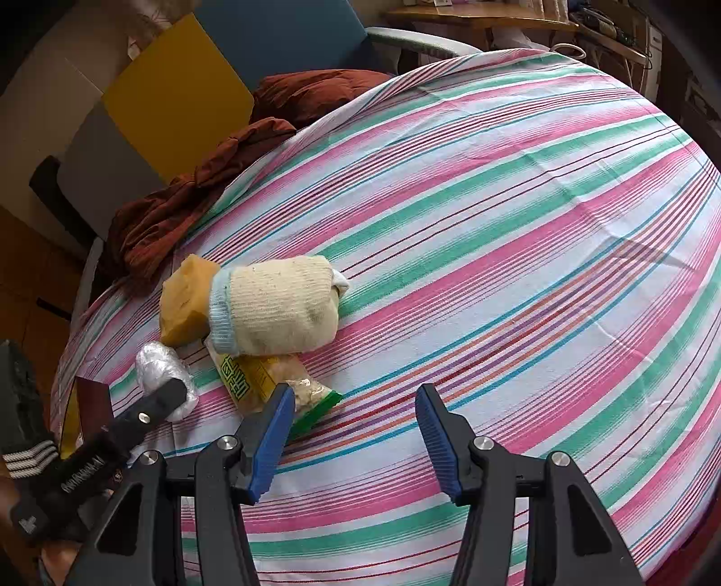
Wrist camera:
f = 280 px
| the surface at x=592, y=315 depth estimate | 5 inches |
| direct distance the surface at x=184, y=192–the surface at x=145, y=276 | 4 inches |
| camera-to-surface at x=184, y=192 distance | 10 inches |
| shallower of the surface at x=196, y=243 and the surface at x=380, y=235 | the surface at x=380, y=235 |
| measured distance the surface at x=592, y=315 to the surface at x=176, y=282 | 12 inches |
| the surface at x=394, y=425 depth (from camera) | 5 inches |
